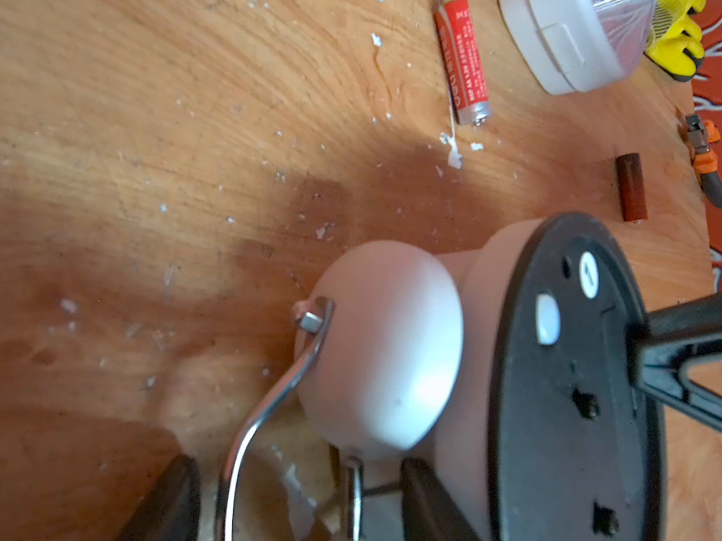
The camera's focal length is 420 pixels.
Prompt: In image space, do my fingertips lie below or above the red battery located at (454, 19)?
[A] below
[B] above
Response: A

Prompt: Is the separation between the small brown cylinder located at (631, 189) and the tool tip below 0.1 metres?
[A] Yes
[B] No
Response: B

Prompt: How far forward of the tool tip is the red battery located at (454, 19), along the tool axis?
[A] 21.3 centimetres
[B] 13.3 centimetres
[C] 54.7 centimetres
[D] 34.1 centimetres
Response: B

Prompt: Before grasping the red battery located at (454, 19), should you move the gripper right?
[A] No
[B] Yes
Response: B

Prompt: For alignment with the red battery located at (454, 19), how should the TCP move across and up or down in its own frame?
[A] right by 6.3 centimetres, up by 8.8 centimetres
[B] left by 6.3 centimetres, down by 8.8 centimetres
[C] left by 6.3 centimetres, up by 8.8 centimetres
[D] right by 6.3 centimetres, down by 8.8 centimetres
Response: A

